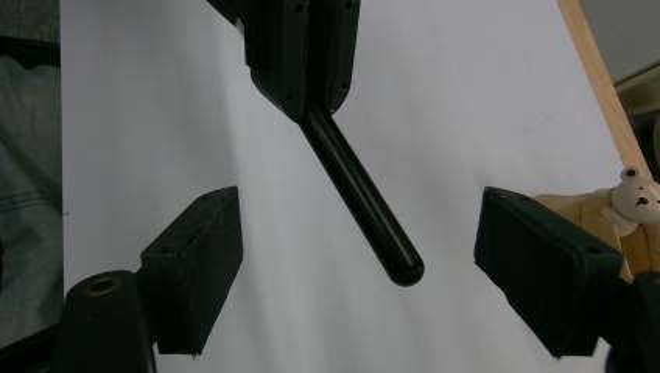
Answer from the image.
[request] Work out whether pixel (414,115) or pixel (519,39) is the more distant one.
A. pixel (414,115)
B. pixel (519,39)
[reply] B. pixel (519,39)
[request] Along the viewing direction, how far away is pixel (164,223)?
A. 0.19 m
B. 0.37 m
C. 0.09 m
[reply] A. 0.19 m
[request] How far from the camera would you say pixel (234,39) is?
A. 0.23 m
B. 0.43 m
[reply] A. 0.23 m
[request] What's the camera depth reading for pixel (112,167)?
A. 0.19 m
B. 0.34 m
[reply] A. 0.19 m
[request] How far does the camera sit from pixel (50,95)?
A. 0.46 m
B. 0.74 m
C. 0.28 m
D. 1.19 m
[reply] C. 0.28 m
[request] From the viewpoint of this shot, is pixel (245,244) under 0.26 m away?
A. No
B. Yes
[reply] B. Yes
